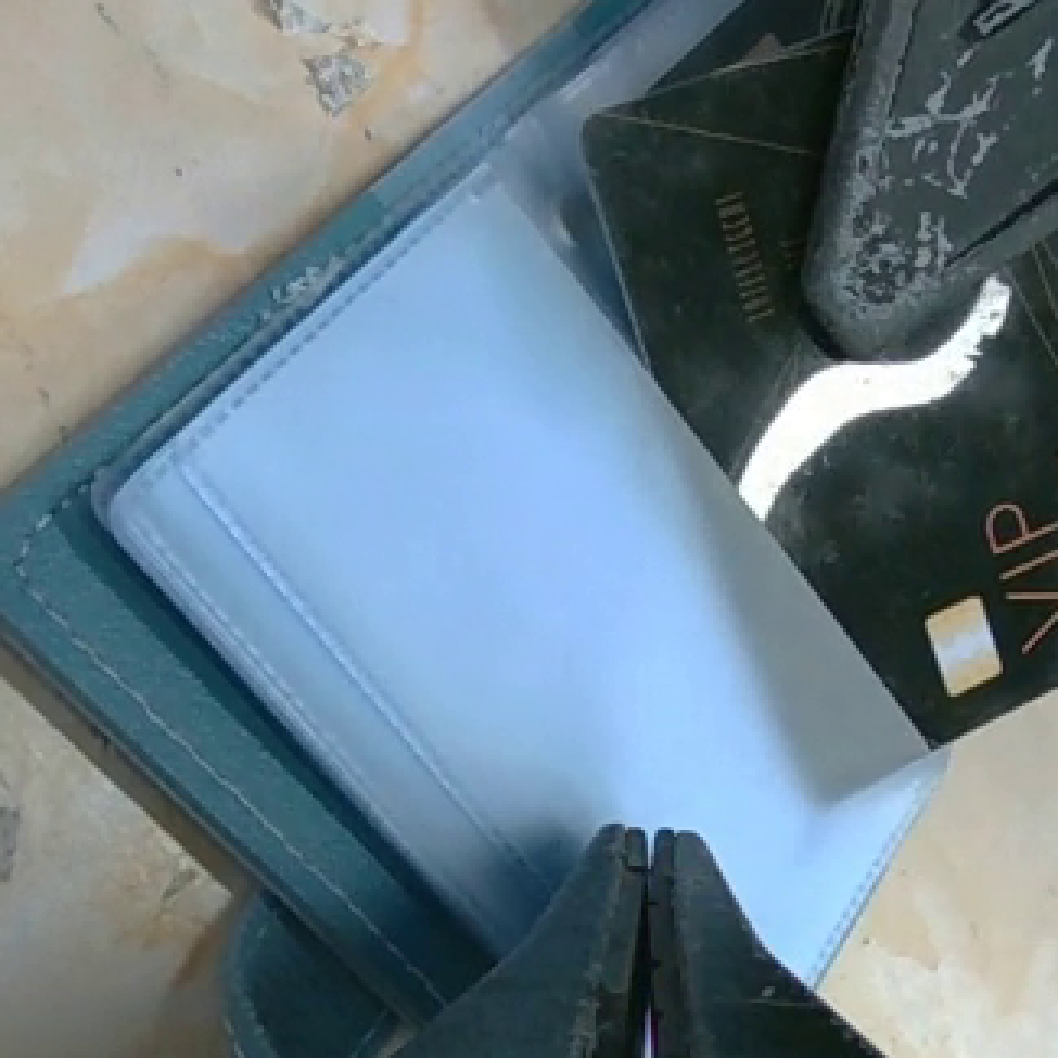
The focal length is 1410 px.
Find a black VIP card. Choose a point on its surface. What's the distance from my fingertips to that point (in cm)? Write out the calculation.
Where the fingertips would meet: pixel (641, 867), depth ≈ 14.9 cm
Black VIP card: pixel (909, 463), depth ≈ 17.2 cm
Forward = object depth - fingertip depth = 17.2 - 14.9 = 2.3 cm
Right of the fingertips ≈ 3.3 cm
Down from the fingertips ≈ -4.6 cm
Straight-line distance = sqrt(forward^2 + right^2 + down^2) = sqrt(2.3^2 + 3.3^2 + (-4.6)^2) = 6.1 cm
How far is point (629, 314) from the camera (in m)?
0.16
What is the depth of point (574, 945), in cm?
10.8
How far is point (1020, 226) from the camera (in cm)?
15.8
